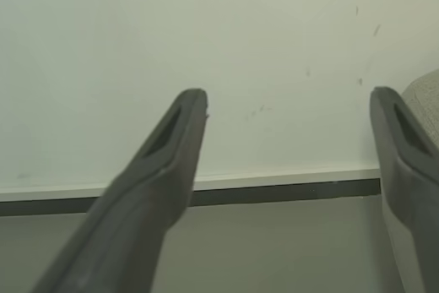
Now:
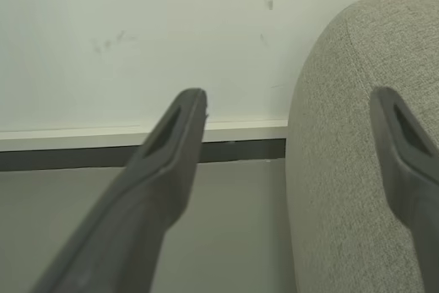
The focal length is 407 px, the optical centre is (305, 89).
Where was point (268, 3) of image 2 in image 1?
[360, 82]
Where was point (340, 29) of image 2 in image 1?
[411, 95]
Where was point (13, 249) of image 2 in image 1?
[199, 255]
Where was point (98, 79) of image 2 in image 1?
[250, 139]
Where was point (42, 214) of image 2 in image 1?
[213, 233]
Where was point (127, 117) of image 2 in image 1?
[266, 165]
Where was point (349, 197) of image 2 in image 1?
hidden
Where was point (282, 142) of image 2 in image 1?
[373, 179]
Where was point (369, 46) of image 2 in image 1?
[428, 103]
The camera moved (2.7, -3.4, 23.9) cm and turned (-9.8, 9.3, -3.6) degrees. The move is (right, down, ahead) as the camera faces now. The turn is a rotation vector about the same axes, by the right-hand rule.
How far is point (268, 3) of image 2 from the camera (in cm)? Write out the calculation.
Same point in image 1: (360, 82)
Lens distortion: small
Without the rotation = (360, 82) rotated by (9.8, -9.3, 3.6) degrees = (296, 13)
Shift in x = 296 - 268 = 28 px
Pixels from centre = 296 - 305 = -9 px
Depth = (focal length · move right - pixels from centre · move ahead) / shift = (407 · 2.7 - (-9) · 23.9) / 28 = (1098.9 - (-215.1)) / 28 = 1314 / 28 = 46.9 cm
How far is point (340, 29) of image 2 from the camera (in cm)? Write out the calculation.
Same point in image 1: (411, 95)
Lens distortion: small
Without the rotation = (411, 95) rotated by (9.8, -9.3, 3.6) degrees = (345, 30)
Shift in x = 345 - 340 = 5 px, too small to triangulate
Estimated depth ≈ 30.7 cm
